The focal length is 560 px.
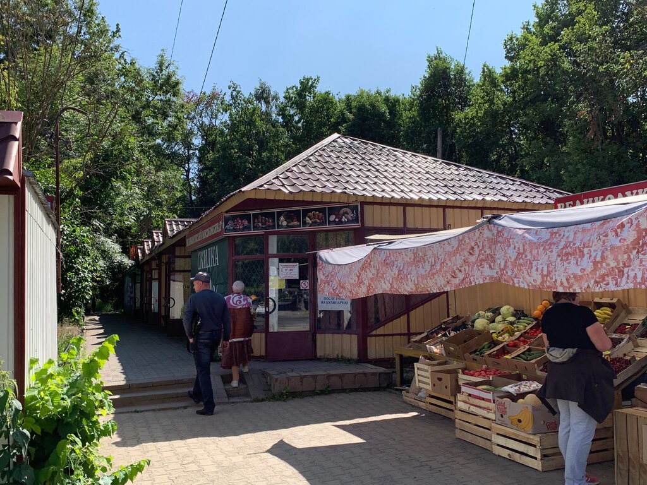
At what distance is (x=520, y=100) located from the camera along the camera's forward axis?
26.1 meters

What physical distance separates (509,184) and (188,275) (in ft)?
34.6

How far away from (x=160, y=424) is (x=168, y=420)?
212mm

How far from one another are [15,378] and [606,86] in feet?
70.0

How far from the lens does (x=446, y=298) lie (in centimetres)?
1141

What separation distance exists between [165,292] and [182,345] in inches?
222

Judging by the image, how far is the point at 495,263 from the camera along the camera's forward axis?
5.05 m

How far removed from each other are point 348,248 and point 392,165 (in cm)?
471

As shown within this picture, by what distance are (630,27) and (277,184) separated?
18634 mm

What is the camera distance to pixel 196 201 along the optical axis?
39094mm

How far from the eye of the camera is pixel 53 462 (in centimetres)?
356

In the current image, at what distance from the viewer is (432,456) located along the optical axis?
5.88 m

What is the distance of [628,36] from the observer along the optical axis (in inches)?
848

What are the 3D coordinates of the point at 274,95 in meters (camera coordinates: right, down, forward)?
(-3.35, -10.05, 38.19)

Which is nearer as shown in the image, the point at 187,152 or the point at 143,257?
the point at 143,257

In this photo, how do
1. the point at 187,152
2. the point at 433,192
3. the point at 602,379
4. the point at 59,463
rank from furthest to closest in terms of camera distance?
the point at 187,152, the point at 433,192, the point at 602,379, the point at 59,463

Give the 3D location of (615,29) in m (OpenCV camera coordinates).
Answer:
(11.65, -8.48, 22.25)

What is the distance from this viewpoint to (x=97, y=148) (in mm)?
16516

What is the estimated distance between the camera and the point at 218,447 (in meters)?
6.41

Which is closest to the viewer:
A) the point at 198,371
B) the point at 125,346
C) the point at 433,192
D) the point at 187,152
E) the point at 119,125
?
the point at 198,371

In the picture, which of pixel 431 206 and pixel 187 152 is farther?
pixel 187 152

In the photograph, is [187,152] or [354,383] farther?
[187,152]

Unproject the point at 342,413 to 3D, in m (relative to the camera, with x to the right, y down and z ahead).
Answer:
(0.27, 2.42, 7.88)
